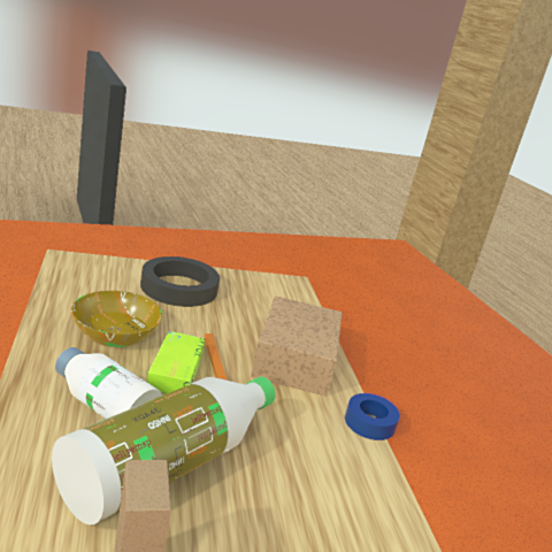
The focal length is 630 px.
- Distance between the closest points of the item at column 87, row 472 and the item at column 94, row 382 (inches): 0.4 inches
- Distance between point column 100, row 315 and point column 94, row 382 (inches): 7.2 inches
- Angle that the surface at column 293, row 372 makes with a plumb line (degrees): 0 deg
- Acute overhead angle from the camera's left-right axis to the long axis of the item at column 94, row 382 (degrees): 36 deg
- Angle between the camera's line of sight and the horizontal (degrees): 24 deg
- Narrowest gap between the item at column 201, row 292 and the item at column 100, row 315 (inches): 2.0 inches
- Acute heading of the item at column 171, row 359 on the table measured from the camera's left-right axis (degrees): 85 deg
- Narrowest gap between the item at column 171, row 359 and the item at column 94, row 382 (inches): 1.0 inches
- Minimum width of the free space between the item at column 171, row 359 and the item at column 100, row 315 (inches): 0.5 inches
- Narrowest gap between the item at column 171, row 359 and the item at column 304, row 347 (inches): 2.4 inches
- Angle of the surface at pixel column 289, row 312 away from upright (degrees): 90 deg
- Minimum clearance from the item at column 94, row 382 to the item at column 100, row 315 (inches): 1.7 inches
